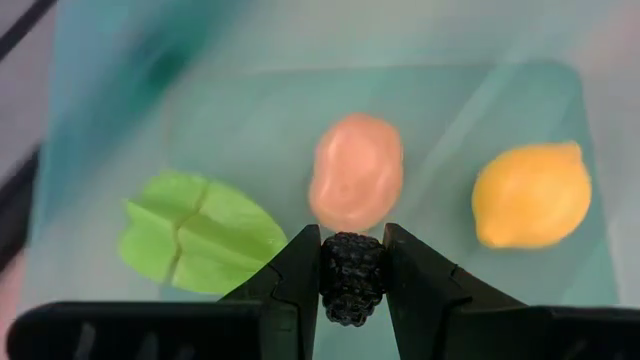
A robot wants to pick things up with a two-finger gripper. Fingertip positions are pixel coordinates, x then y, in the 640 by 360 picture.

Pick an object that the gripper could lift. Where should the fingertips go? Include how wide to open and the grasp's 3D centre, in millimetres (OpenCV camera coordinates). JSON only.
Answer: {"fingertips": [[495, 135], [524, 272]], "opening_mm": 64, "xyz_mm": [86, 8, 148]}

